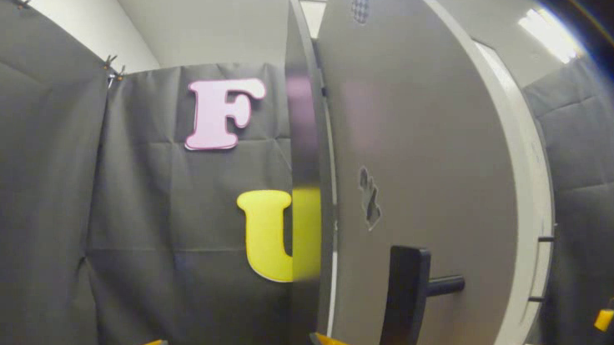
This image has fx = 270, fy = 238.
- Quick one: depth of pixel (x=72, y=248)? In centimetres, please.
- Its depth is about 53.1 centimetres.
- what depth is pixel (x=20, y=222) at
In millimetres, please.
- The depth is 351 millimetres.
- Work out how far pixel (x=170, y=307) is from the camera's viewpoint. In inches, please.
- I'd say 25.9 inches.
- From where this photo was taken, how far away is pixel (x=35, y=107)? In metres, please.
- About 0.440 metres.
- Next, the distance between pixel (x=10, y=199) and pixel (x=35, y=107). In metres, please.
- About 0.322 metres apart.
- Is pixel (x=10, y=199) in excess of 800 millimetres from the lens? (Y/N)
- N
